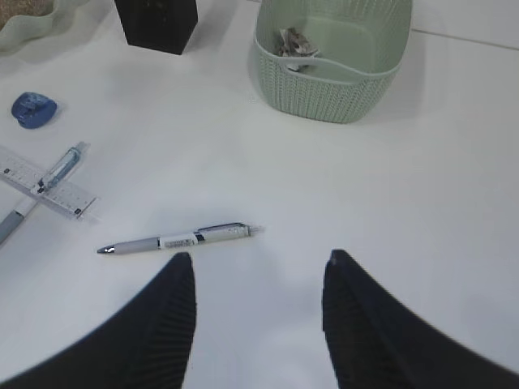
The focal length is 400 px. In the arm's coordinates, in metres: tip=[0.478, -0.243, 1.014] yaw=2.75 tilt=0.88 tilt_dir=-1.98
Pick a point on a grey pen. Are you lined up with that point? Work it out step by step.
Grey pen: at (179, 240)
Where the gripper would land if it went straight down: (247, 333)
Gap right in the picture ≈ -0.063 m
Gap up in the picture ≈ 0.081 m
Picture right, in the arm's axes = (cos(yaw), sin(yaw)) = (cos(2.75), sin(2.75)) = (-0.924, 0.382)
Picture up, in the arm's axes = (-sin(yaw), cos(yaw)) = (-0.382, -0.924)
Move = gap right × picture right + gap up × picture up = -0.063 × (-0.924, 0.382) + 0.081 × (-0.382, -0.924) = (0.027, -0.099) m
Target = tip + move = (0.478, -0.243) + (0.027, -0.099) = (0.505, -0.342) m
Length of the move = √(0.027² + (-0.099)²) = 0.103 m
Lined up (within 0.02 m)? 0.103 ≥ 0.02, so no
